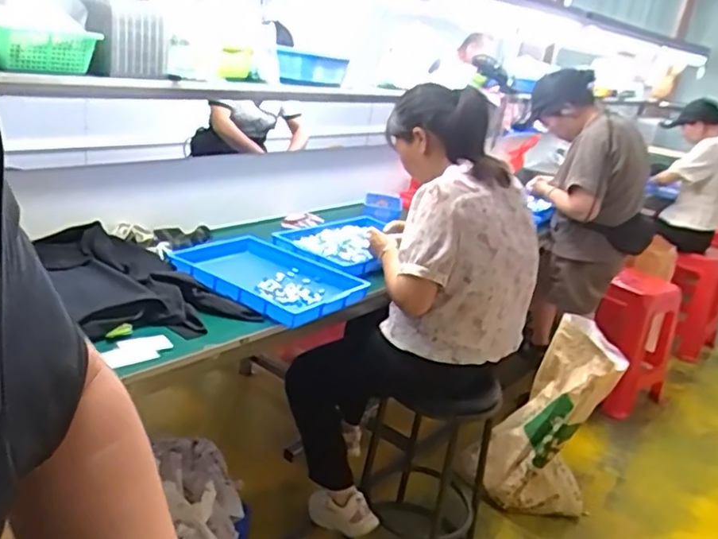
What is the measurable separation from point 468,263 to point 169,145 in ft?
5.720

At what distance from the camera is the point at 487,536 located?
191.2 cm

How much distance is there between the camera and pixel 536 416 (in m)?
2.009

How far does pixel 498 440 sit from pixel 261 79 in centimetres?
134.1

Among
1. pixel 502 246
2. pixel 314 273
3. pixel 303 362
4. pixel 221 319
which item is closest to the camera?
pixel 221 319

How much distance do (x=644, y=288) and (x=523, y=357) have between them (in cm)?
57.1

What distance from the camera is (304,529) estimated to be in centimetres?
177.1

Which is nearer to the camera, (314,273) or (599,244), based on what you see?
(314,273)

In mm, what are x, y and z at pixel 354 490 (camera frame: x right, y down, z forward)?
(-12, 570, 1613)

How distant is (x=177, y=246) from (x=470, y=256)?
0.717 metres

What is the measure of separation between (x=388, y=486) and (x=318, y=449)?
1.215 ft

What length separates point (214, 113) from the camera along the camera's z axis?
2530 mm

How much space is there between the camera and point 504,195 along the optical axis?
1414 millimetres

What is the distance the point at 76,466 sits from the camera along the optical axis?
395mm

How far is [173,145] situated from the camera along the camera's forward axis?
8.812 feet

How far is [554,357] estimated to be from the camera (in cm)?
203.6

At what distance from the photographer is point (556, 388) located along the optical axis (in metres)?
2.037

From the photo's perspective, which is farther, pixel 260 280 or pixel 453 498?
pixel 453 498

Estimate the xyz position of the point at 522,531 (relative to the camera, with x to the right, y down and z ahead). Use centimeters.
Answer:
(50.3, 80.9, 196.9)

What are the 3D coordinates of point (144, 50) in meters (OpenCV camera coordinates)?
(-0.474, -0.483, 1.355)

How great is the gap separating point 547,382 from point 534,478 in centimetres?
30.4

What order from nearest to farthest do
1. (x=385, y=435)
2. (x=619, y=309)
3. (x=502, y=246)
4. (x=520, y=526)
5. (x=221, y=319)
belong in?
(x=221, y=319) → (x=502, y=246) → (x=520, y=526) → (x=385, y=435) → (x=619, y=309)
